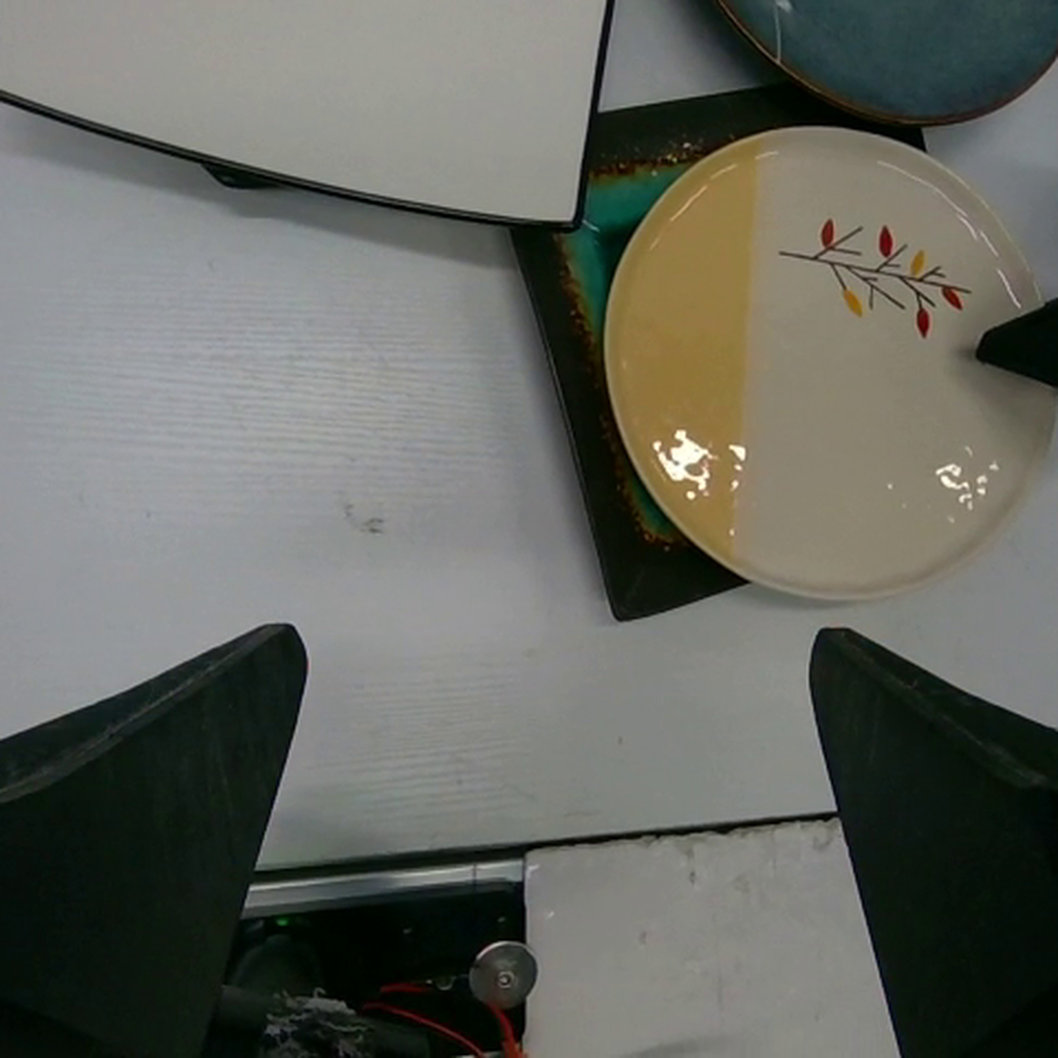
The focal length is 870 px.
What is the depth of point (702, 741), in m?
0.394
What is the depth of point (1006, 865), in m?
0.082
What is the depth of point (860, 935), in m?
0.415
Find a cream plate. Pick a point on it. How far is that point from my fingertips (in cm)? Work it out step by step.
Where the fingertips would meet: at (555, 641), depth ≈ 14.9 cm
Cream plate: at (814, 419), depth ≈ 36.9 cm
Ahead = object depth - fingertip depth = 36.9 - 14.9 = 22.0 cm
Right of the fingertips ≈ 10.3 cm
Down from the fingertips ≈ -7.0 cm
Straight-line distance = sqrt(ahead^2 + right^2 + down^2) = sqrt(22.0^2 + 10.3^2 + (-7.0)^2) = 25.3 cm
